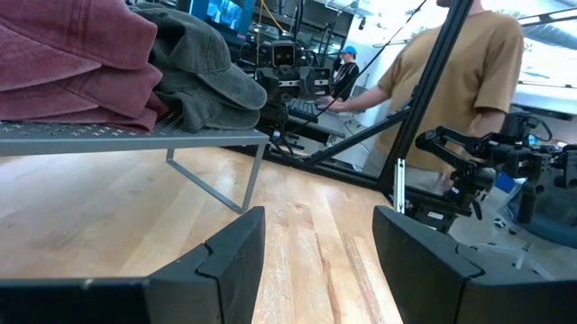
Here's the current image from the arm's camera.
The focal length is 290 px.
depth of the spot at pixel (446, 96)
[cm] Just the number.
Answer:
84.6
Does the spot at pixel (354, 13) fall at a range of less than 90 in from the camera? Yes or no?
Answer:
no
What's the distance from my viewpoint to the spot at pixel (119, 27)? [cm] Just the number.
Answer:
24.5
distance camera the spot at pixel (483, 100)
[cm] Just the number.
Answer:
79.5
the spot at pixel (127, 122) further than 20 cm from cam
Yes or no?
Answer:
yes
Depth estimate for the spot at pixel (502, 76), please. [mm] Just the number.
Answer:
767
